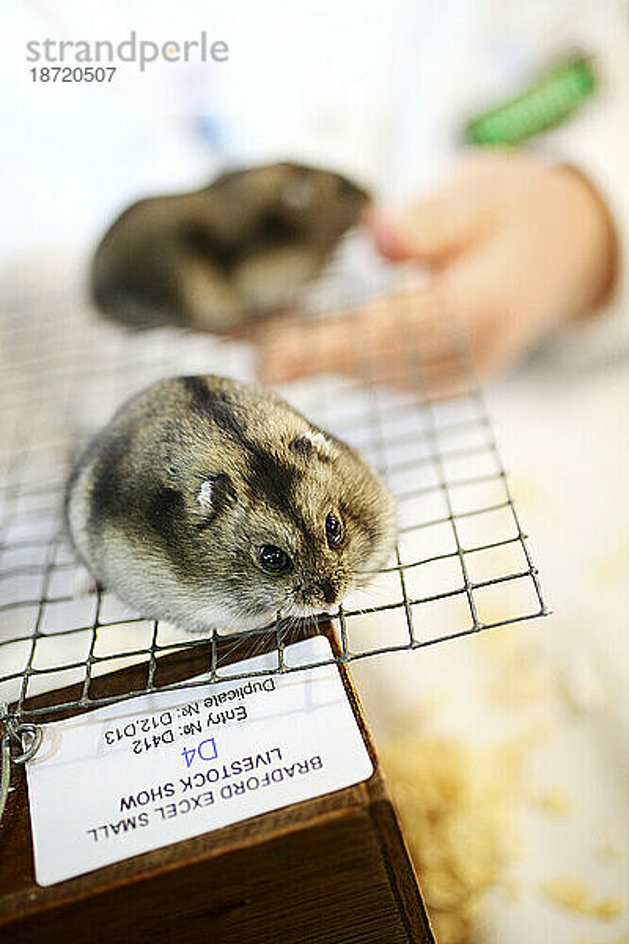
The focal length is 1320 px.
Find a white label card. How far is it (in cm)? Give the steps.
Pixel: (191, 762)
Edge pixels: (30, 815), (351, 708)
Size in the image = sqrt((351 - 30)^2 + (815 - 708)^2) = 338 px
Actual size: about 6.9 cm
Distance = focal length * actual size / size in the image = 1320 * 6.9 / 338 = 26.9 cm
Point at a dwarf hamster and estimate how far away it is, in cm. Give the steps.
Pixel: (225, 507)
Edge pixels: (71, 482), (392, 535)
Size in the image = sqrt((392 - 71)^2 + (535 - 482)^2) = 325 px
Actual size: about 7.1 cm
Distance = focal length * actual size / size in the image = 1320 * 7.1 / 325 = 28.8 cm
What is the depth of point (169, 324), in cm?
40.6
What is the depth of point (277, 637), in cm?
28.3
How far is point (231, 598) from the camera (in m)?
0.284
